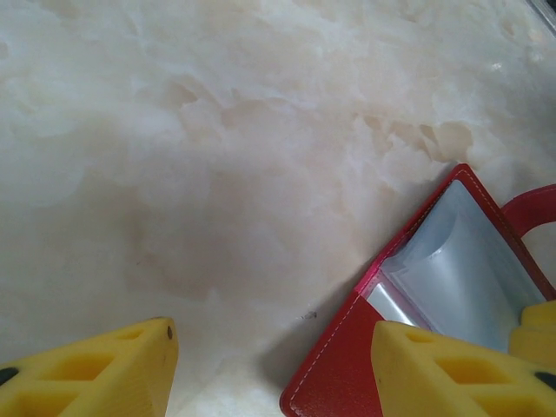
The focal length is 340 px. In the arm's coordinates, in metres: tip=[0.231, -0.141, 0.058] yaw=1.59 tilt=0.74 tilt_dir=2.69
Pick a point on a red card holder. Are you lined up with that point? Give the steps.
Red card holder: pixel (333, 384)
Going straight down, the gripper lands at: (229, 316)
Error right in the picture ≈ 0.045 m
Error up in the picture ≈ -0.029 m
Picture right, in the arm's axes = (cos(yaw), sin(yaw)) = (cos(1.59), sin(1.59)) = (-0.019, 1.000)
Picture up, in the arm's axes = (-sin(yaw), cos(yaw)) = (-1.000, -0.019)
Move = error right × picture right + error up × picture up = 0.045 × (-0.019, 1.000) + (-0.029) × (-1.000, -0.019) = (0.028, 0.046) m
Target = tip + move = (0.231, -0.141) + (0.028, 0.046) = (0.259, -0.095) m
Length of the move = √(0.028² + 0.046²) = 0.054 m
Lined up (within 0.02 m)? 0.054 ≥ 0.02, so no
